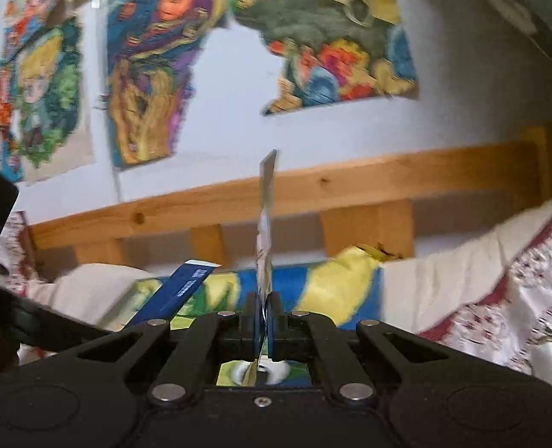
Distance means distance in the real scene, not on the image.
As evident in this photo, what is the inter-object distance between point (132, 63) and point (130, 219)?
0.283 meters

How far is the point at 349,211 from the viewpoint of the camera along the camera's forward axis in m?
0.395

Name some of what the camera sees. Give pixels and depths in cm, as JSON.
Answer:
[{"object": "patterned sheet", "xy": [517, 304], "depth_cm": 19.5}]

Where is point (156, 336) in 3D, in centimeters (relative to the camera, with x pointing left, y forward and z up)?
(3.2, 7.8, -3.0)

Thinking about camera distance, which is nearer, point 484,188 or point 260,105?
point 484,188

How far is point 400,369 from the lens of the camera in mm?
62

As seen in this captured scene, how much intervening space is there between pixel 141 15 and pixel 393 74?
1.478 feet

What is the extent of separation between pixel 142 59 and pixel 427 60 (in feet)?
1.537

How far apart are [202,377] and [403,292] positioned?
27.9cm

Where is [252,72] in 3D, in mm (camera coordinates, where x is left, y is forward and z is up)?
(34, 448, 231)

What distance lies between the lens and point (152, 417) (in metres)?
0.047

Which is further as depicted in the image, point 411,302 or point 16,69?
point 16,69

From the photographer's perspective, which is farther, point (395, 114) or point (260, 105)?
point (260, 105)

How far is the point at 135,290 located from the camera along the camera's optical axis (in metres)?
0.448

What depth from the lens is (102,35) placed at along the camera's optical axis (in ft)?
1.569

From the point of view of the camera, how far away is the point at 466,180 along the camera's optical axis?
35.4 centimetres

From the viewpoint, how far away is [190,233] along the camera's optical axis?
449mm

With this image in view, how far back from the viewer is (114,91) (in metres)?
0.496
